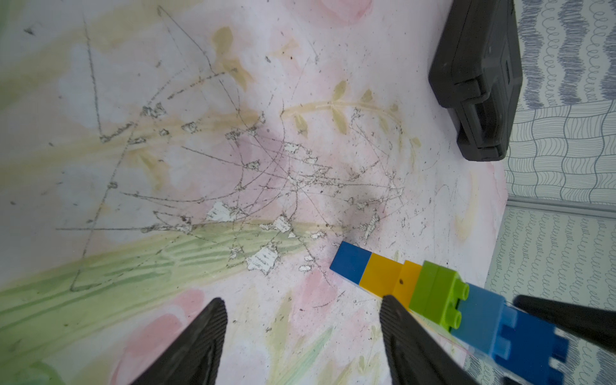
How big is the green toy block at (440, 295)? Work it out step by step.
True size: about 3.1 cm
Endpoints: (432, 320), (450, 269)
Apparent size = sqrt((450 - 432)^2 + (320 - 269)^2) = 54 px
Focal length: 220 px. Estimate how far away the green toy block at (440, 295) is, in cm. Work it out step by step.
Depth = focal length * true size / apparent size = 220 * 3.1 / 54 = 12.6 cm
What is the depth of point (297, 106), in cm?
18.7
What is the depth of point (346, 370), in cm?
26.4
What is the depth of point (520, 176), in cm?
71.7
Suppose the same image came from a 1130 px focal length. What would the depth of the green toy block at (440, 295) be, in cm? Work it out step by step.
Depth = focal length * true size / apparent size = 1130 * 3.1 / 54 = 64.9 cm
